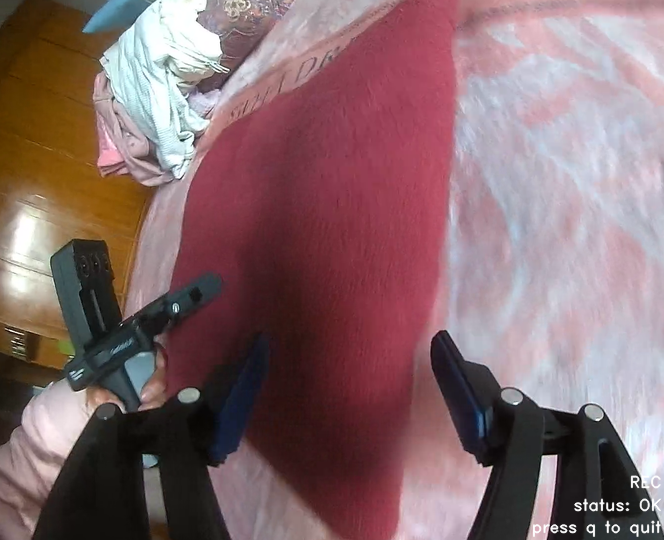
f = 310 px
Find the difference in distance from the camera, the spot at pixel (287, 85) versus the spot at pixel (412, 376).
8.2 inches.

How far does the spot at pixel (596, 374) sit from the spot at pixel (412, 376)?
3.1 inches.

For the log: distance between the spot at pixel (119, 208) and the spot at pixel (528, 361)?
88.5 inches.

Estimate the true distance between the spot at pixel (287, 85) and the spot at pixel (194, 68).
12.4 inches.

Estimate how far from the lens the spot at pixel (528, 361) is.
3.9 inches.

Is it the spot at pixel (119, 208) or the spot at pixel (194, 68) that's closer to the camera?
The spot at pixel (194, 68).

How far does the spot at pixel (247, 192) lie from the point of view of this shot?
7.5 inches.

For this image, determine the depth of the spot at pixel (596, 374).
3.0 inches.

